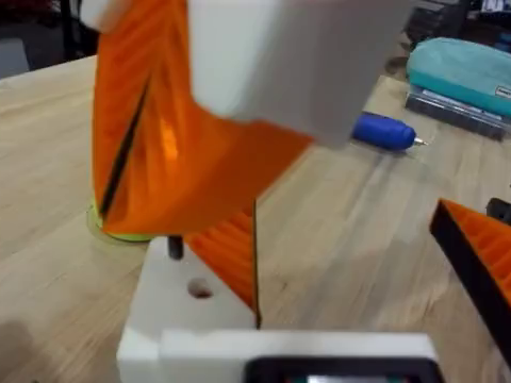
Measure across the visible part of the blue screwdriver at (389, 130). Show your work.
Real size ~ 4.7 cm
Endpoints: (384, 148), (394, 119)
Size in the image = sqrt((394 - 384)**2 + (148 - 119)**2) = 31 px
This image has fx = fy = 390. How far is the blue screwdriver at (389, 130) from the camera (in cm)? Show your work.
Distance from the camera = focal length * real size / size in the image = 390 * 4.7 / 31 = 59.1 cm
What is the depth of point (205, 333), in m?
0.101
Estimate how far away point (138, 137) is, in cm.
11.1
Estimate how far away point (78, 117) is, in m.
0.535
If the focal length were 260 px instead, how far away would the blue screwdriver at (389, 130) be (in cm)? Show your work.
Distance from the camera = focal length * real size / size in the image = 260 * 4.7 / 31 = 39.4 cm
